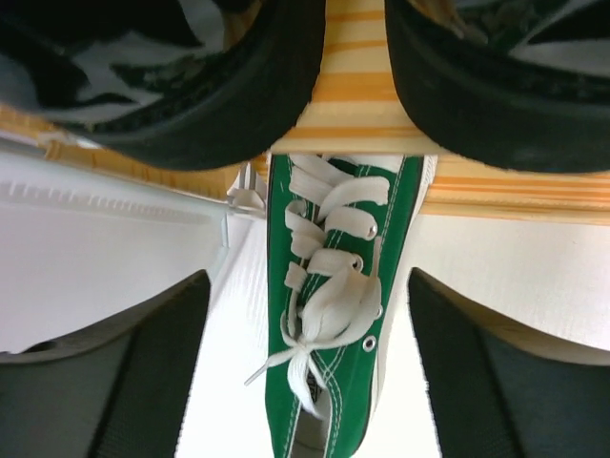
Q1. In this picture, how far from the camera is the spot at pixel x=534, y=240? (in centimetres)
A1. Its depth is about 21.7 cm.

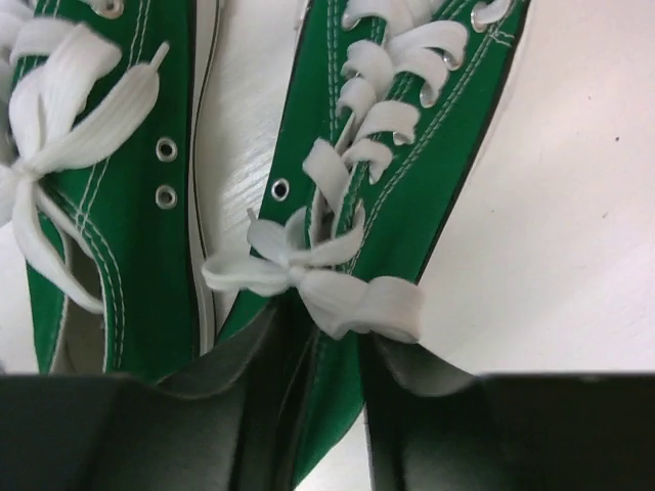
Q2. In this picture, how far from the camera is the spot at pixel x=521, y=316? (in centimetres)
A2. Its depth is about 18.6 cm.

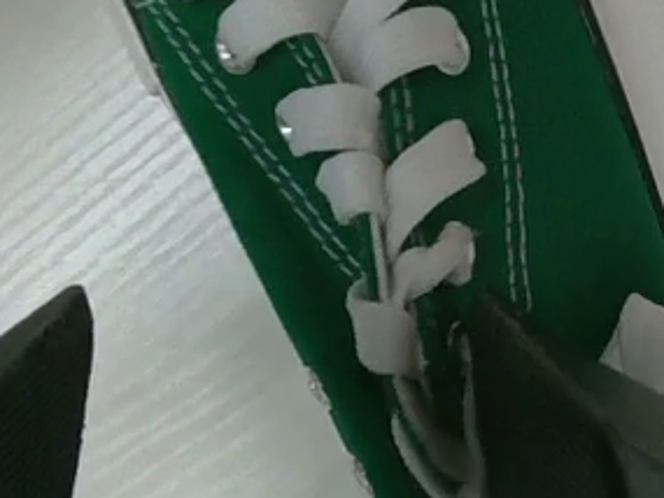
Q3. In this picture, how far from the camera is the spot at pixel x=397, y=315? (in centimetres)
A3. Its depth is about 15.4 cm.

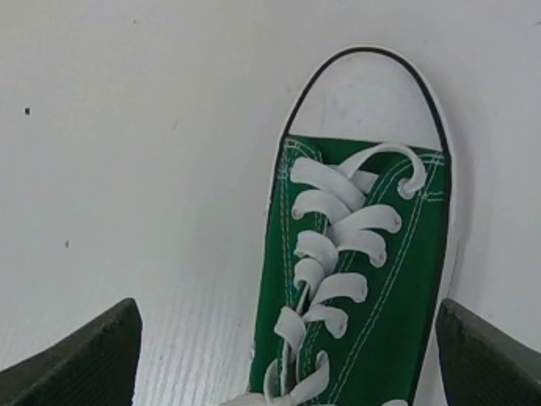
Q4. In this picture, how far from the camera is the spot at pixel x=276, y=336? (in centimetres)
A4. Its depth is about 23.9 cm.

